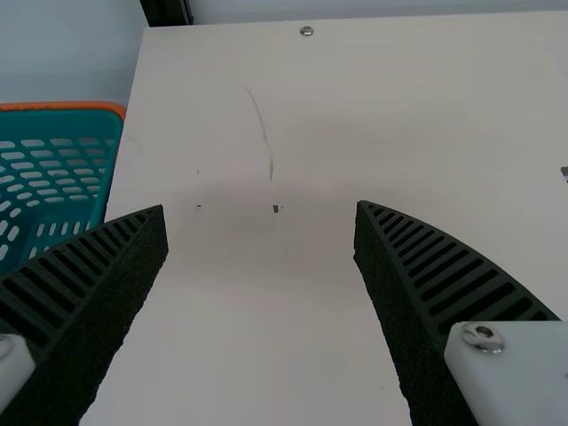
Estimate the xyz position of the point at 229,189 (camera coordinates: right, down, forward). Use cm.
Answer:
(-4.3, -1.4, 27.2)

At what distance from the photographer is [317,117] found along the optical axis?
0.998ft

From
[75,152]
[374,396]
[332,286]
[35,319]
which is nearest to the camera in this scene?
[35,319]

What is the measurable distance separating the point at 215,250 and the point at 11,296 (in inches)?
6.88

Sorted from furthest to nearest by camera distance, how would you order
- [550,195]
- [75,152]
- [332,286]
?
1. [75,152]
2. [550,195]
3. [332,286]

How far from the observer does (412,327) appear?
0.267ft

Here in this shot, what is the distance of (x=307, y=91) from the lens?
31.8 centimetres

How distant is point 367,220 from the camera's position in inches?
4.56

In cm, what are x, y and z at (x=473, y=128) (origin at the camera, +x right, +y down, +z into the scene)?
(16.6, -6.9, 30.1)

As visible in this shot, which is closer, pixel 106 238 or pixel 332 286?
pixel 106 238

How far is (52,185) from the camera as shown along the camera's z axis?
18.38 inches

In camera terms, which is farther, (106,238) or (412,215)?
(412,215)

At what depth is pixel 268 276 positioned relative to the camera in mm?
242

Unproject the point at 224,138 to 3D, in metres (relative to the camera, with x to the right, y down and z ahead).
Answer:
(-0.050, -0.058, 0.293)

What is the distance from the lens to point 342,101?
31.3cm

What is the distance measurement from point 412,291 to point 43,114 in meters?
0.430

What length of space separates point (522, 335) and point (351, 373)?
0.171 metres

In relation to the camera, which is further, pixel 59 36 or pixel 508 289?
pixel 59 36

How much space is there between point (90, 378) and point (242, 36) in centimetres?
34.6

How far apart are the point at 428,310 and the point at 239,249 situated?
7.24 inches

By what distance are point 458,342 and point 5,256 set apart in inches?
22.55

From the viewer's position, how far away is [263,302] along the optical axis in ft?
0.769

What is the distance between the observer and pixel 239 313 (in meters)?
0.231
